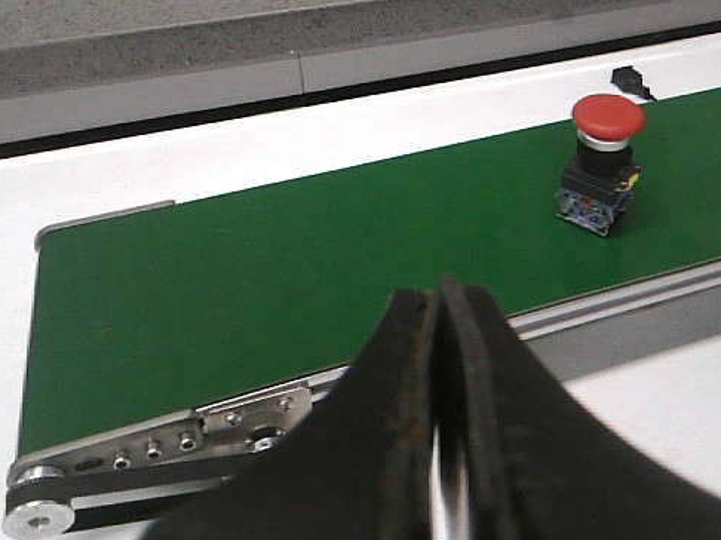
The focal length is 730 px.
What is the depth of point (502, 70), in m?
0.706
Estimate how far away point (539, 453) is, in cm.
7.0
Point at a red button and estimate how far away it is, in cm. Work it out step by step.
Position in the image: (606, 116)
Edges: (573, 117), (643, 117)
Size in the image = 643 - 573 = 70 px
Actual size ≈ 3.6 cm
Depth = focal length · actual size / size in the image = 730 · 3.6 / 70 = 37.5 cm
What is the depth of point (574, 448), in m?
0.071
